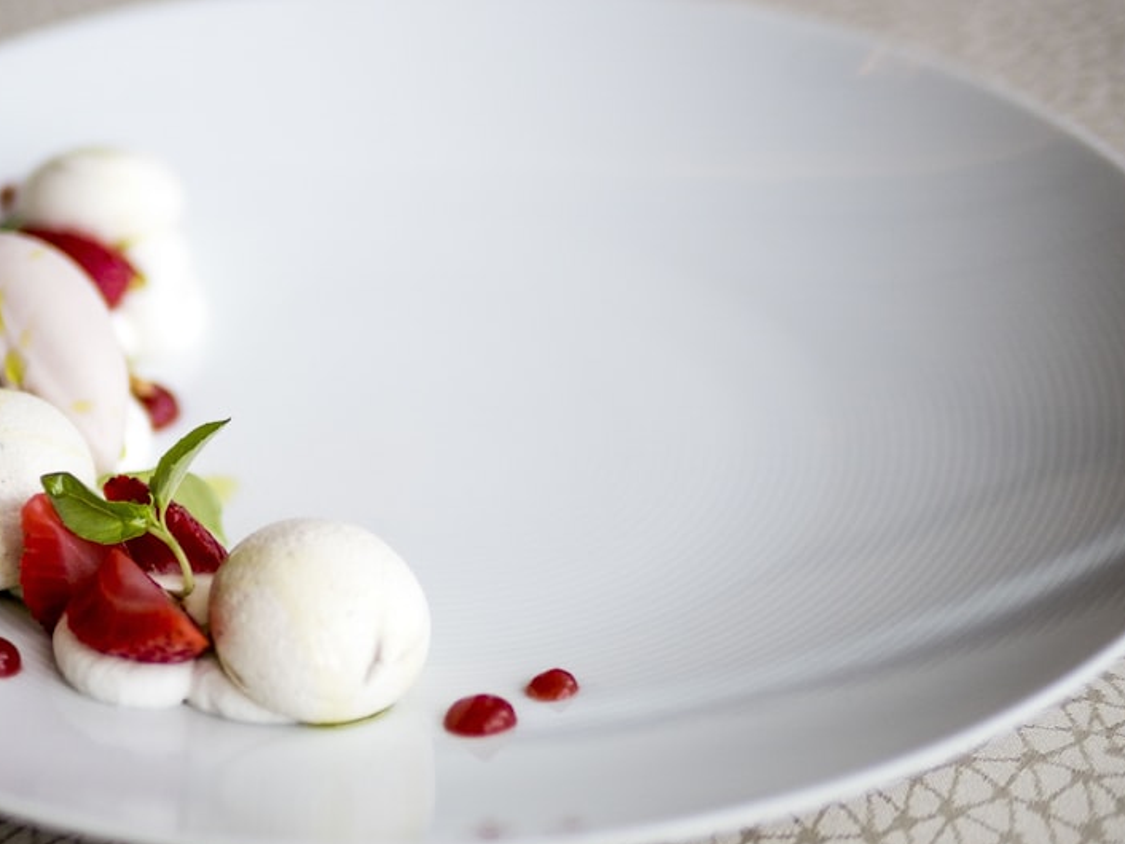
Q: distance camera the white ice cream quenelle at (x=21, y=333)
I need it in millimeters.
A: 431 millimeters
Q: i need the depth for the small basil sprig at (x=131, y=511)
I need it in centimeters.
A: 37.4 centimeters
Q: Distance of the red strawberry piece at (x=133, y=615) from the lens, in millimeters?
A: 365 millimeters
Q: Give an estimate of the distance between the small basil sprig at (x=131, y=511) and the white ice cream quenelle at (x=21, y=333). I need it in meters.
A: 0.069 meters
